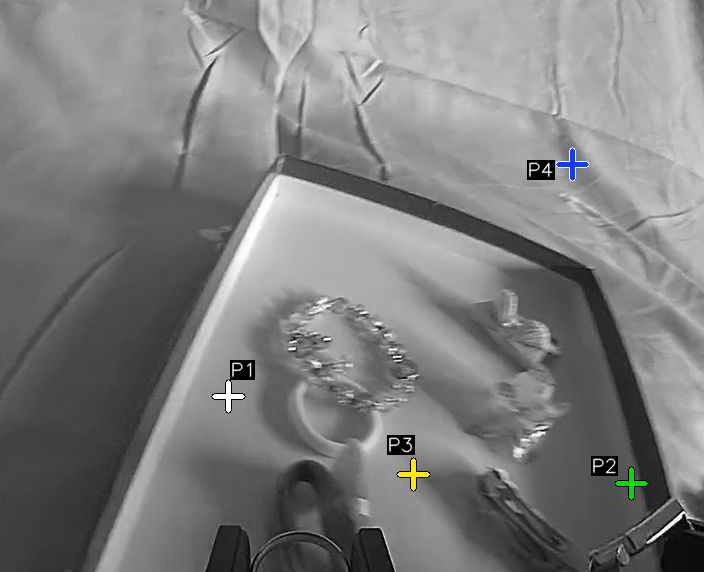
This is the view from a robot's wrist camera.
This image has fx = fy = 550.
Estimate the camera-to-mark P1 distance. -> It's about 203 millimeters away.
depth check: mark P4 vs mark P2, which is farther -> Probably mark P4.
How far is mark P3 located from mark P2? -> It's about 115 millimeters.
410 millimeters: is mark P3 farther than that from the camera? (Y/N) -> N
